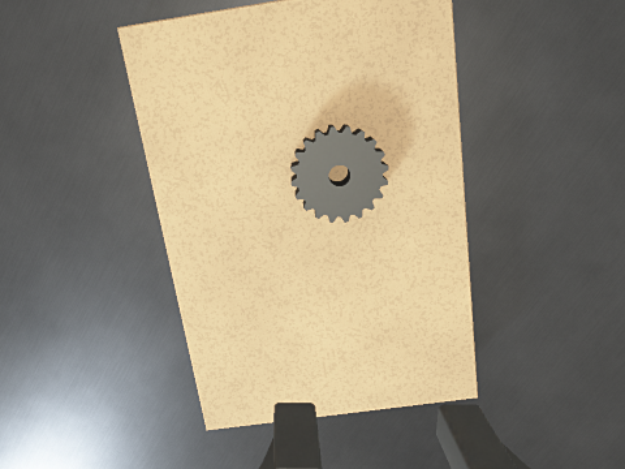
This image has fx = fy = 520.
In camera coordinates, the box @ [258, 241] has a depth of thirty-one centimetres.
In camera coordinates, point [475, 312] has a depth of thirty-seven centimetres.
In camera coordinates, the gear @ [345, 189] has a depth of twenty-eight centimetres.
